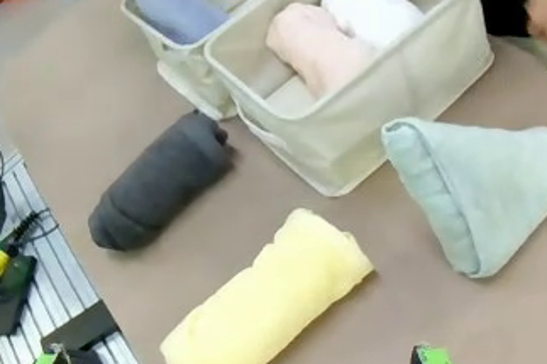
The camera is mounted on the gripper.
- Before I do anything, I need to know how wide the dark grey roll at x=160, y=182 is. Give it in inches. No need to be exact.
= 4
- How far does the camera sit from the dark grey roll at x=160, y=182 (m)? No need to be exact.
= 0.74
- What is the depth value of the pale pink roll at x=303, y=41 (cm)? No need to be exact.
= 75
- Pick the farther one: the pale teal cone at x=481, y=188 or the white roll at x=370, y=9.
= white roll
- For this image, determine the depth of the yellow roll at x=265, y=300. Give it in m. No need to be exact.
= 0.58
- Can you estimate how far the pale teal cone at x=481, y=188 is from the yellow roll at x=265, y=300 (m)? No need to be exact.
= 0.23
